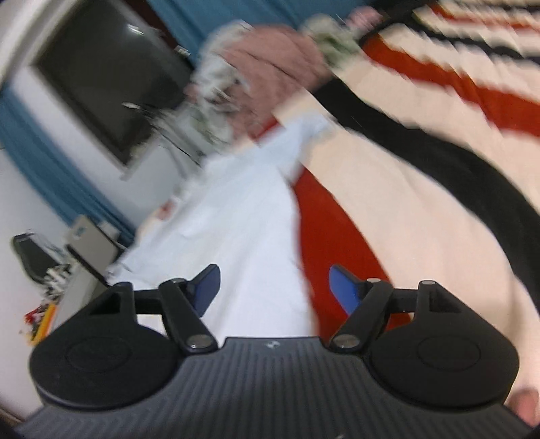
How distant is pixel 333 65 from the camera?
1.12 m

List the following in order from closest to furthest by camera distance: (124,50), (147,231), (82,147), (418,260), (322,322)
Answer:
(418,260), (322,322), (147,231), (124,50), (82,147)

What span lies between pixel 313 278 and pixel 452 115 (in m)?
0.31

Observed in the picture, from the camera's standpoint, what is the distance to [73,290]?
3.495ft

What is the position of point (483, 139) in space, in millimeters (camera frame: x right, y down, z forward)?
(271, -91, 231)

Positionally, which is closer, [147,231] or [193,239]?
[193,239]

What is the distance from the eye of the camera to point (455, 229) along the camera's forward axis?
0.651 feet

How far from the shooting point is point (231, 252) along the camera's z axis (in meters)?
0.39

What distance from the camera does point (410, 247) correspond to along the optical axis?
0.736 ft

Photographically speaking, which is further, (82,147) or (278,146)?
(82,147)

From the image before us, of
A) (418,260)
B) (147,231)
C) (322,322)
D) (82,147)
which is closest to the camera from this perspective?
(418,260)

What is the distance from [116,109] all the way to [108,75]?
293 millimetres

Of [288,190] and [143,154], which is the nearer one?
[288,190]

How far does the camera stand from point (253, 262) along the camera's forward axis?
0.35 metres

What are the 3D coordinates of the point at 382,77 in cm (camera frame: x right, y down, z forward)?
(25.2, -30.7, 48.6)

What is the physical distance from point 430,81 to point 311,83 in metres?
0.82

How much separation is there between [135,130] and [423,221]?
2030mm

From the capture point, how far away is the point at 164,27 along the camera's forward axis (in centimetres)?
136.5

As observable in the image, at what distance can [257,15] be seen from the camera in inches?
51.92

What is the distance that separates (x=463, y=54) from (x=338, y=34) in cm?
95.4

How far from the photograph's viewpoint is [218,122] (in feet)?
4.20

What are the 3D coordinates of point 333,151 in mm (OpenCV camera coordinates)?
(108, -106, 442)

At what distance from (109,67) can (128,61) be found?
16.7 centimetres
